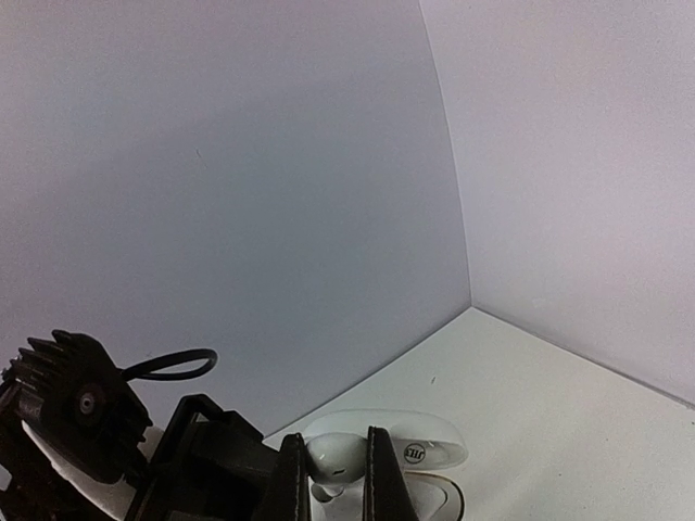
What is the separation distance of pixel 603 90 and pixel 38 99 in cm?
66.3

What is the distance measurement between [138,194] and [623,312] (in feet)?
2.23

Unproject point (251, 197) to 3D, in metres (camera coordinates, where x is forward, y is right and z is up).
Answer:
(0.462, -0.112, 0.082)

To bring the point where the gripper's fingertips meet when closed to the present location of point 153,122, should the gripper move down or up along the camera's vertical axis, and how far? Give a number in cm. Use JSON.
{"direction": "up", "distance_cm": 21.3}

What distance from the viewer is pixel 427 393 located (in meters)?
0.57

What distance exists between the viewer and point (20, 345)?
1.123ft

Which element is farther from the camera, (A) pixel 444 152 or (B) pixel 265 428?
(A) pixel 444 152

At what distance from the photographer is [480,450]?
0.44m

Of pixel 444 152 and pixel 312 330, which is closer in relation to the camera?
pixel 312 330

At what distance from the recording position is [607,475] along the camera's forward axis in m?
0.33

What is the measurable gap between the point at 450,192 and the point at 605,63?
35.8cm

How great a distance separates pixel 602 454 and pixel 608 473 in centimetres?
3.3

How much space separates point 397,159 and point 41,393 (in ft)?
1.82

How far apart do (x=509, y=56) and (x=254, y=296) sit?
494 millimetres

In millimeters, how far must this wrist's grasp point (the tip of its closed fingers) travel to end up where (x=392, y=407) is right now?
510

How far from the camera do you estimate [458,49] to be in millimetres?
504

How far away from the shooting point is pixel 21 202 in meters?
0.31

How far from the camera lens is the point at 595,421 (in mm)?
410

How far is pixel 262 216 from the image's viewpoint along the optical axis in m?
0.48

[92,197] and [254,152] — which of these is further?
[254,152]

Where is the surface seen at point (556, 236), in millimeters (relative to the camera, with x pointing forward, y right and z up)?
(511, 335, 39)

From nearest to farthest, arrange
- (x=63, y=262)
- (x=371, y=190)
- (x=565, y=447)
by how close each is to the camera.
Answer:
1. (x=63, y=262)
2. (x=565, y=447)
3. (x=371, y=190)

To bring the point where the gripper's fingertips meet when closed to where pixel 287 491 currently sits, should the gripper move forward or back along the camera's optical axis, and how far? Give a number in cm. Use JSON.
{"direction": "back", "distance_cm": 2.7}

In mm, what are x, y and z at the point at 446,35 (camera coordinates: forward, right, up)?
(507, 171, 362)

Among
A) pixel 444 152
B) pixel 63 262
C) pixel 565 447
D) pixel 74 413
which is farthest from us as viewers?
pixel 444 152

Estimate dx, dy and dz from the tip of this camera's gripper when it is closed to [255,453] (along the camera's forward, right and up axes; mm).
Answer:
(40, -33, -25)

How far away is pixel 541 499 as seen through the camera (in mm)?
346
